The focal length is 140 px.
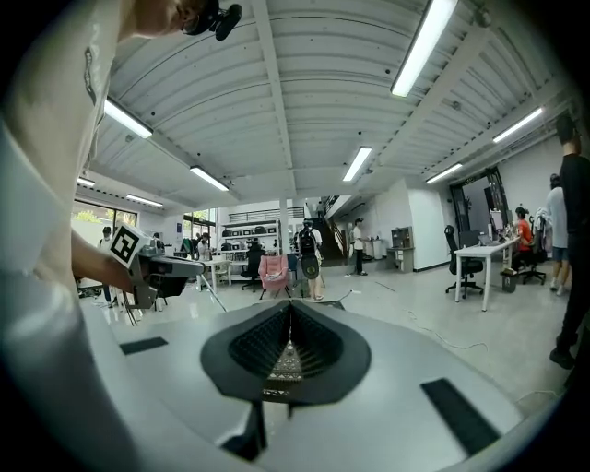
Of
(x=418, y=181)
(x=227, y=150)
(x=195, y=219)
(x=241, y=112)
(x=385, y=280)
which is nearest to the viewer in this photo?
(x=241, y=112)

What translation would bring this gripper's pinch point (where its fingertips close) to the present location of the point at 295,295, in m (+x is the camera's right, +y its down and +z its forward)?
(0.018, 1.176, 2.586)

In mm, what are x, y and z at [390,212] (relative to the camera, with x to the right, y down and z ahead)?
(3292, -771, 4243)

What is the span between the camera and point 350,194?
435.4 cm

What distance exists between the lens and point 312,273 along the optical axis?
8.073 ft

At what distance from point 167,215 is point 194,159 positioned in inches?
158.49

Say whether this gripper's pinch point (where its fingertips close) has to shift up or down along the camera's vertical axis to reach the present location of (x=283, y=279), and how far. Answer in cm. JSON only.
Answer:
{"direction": "down", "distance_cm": 86.3}

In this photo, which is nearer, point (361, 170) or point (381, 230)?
point (361, 170)

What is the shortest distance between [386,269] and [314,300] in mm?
3066

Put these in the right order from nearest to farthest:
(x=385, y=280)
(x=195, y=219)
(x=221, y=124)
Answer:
(x=221, y=124) → (x=385, y=280) → (x=195, y=219)

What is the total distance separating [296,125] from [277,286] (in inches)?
115.47

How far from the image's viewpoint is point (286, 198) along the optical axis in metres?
4.387

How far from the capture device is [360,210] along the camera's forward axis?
5.613m

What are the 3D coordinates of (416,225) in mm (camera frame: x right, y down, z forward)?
(3462, -269, 3249)

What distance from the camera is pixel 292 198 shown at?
4.424 meters

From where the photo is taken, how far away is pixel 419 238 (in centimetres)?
320.7

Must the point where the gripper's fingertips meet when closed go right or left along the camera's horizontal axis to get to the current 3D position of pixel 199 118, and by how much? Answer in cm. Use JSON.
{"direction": "left", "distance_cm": 134.8}

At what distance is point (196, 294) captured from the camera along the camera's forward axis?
111.86 inches

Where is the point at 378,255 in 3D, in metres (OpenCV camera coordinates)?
(3.113, 0.784, 4.729)

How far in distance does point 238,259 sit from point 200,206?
2.412m

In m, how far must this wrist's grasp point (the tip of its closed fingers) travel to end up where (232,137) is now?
2.702

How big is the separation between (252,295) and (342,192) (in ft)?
13.158

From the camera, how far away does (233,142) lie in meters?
2.063

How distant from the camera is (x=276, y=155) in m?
2.578

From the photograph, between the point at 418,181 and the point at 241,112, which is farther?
the point at 418,181

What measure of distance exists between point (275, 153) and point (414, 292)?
3.751 meters

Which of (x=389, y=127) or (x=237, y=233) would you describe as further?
(x=237, y=233)
